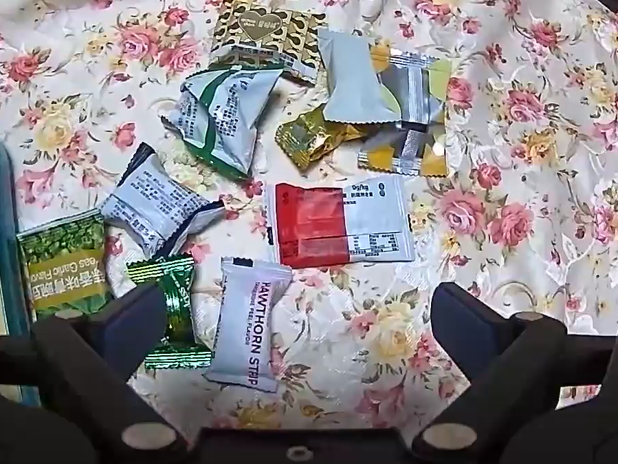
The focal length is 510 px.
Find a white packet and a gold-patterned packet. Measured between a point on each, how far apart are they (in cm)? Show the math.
White packet: at (254, 285), depth ~ 24.9 cm
Gold-patterned packet: at (249, 34), depth ~ 30.0 cm
Offset across the image ~ 13.8 cm
Depth offset = 30.0 - 24.9 = 5.1 cm
Straight-line distance = sqrt(offset across the image**2 + depth offset**2) = sqrt(13.8**2 + 5.1**2) = 14.7 cm
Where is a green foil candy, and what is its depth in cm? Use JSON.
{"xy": [181, 350], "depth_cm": 23.6}
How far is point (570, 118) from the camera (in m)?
0.314
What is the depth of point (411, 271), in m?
0.267
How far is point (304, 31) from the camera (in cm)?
31.2
